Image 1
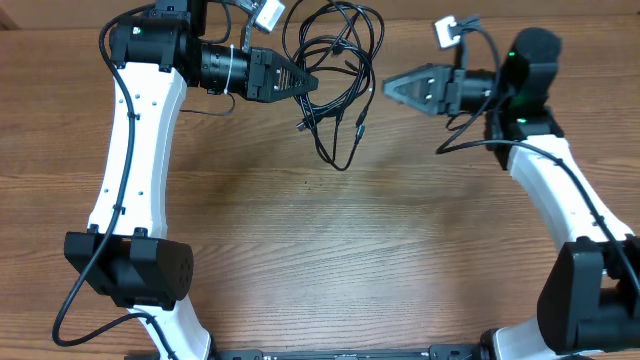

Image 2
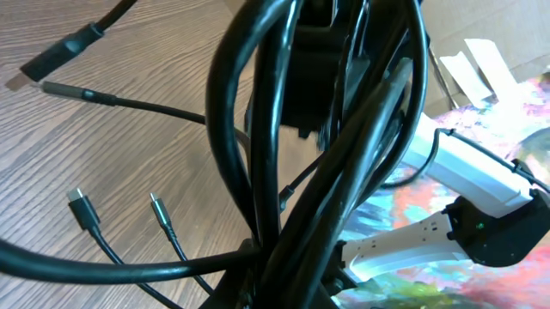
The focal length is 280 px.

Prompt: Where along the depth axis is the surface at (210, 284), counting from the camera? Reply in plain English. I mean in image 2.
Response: Maybe 18.6 in.

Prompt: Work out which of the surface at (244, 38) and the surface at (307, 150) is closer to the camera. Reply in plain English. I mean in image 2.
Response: the surface at (244, 38)

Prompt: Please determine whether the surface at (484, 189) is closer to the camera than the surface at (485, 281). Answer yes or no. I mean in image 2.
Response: yes

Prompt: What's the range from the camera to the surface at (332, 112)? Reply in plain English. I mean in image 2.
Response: It's roughly 7.2 in from the lens.

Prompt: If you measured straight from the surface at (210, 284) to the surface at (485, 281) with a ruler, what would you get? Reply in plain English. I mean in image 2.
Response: Around 53.1 in, point to point.

